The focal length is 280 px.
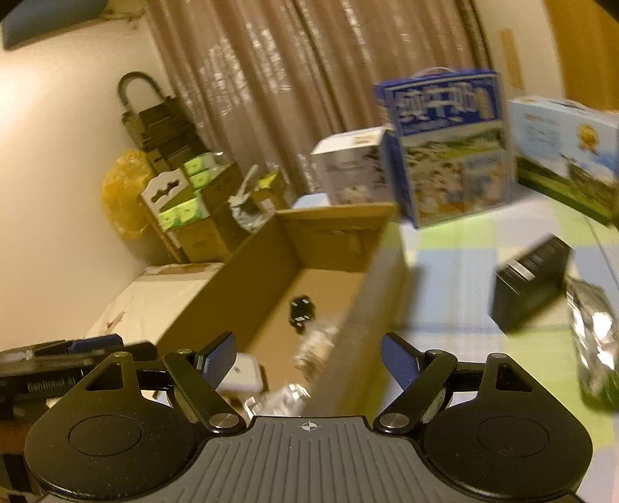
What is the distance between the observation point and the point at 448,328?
34.6cm

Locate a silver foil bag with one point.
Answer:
(594, 341)

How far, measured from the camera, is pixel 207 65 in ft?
4.654

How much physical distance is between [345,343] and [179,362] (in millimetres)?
183

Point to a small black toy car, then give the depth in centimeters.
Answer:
(302, 312), 43.4 centimeters

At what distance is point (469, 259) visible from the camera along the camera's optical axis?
42.9 centimetres

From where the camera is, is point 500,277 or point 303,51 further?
point 303,51

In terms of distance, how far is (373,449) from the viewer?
48 millimetres

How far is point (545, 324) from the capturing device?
0.280 metres

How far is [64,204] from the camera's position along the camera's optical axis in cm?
110.5

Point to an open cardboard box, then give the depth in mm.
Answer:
(371,279), 297 mm

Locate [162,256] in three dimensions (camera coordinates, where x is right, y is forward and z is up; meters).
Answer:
(-0.934, 1.677, 0.068)

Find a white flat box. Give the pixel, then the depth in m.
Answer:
[242,373], 0.352 m

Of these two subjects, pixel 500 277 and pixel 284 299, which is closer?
pixel 500 277

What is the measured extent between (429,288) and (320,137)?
1.404 m

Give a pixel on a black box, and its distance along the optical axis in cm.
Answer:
(530,286), 25.6 cm

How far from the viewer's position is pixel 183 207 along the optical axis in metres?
1.152

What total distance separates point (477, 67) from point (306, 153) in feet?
3.630

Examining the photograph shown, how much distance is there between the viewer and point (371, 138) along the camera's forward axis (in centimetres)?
48.3

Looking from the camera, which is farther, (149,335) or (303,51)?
(303,51)

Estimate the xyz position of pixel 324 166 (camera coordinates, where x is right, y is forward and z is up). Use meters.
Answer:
(0.030, 0.536, 0.195)

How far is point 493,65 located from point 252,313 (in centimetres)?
145.7
